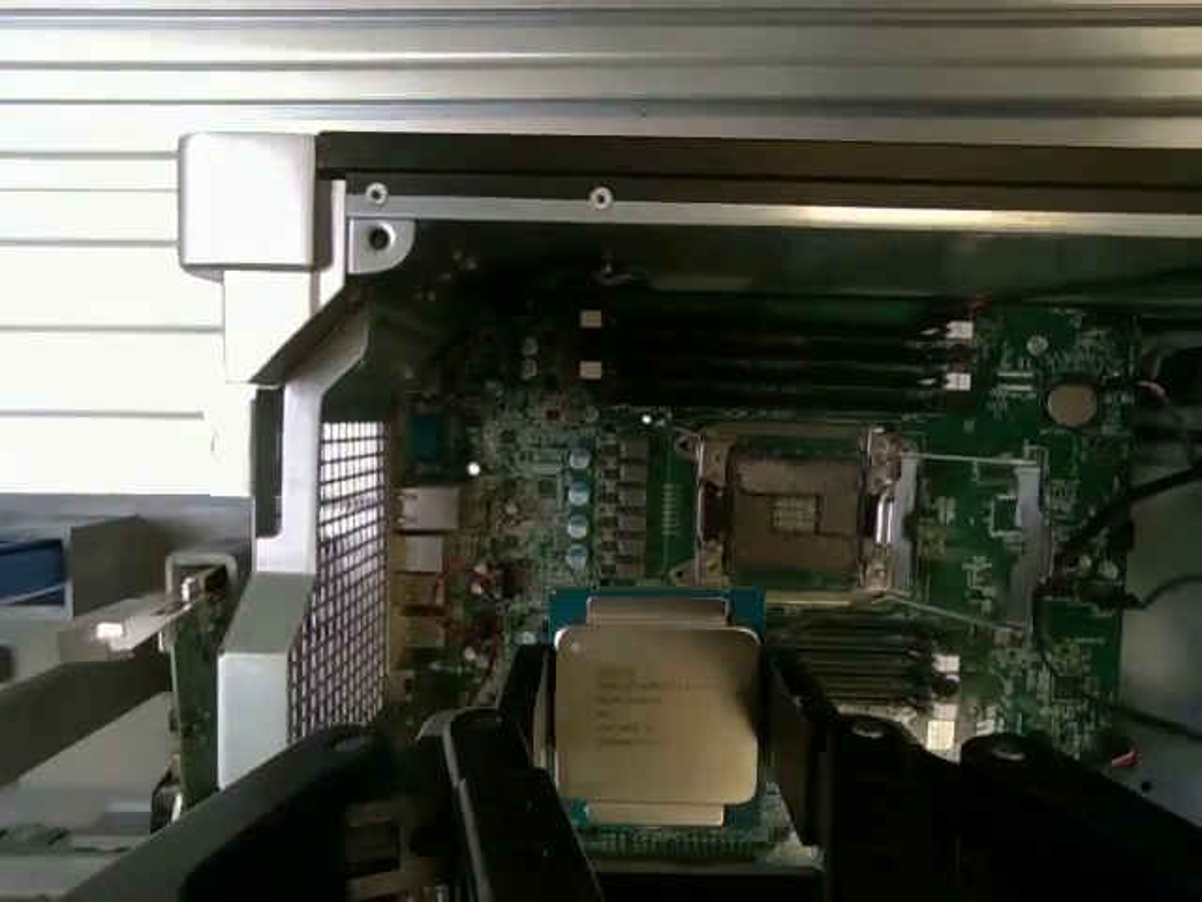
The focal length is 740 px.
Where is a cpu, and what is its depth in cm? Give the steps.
Pixel: (658, 724)
Edge pixels: (650, 826), (652, 593)
Span in the image = √((652 − 650)² + (826 − 593)²) = 233 px
Real span ≈ 4.2 cm
Distance from the camera = focal length × real span ÷ span in the image = 740 × 4.2 ÷ 233 = 13.3 cm
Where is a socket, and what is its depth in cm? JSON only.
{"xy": [789, 515], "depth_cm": 31.6}
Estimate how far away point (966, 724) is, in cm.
32.2
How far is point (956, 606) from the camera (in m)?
0.320
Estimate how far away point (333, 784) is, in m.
0.088
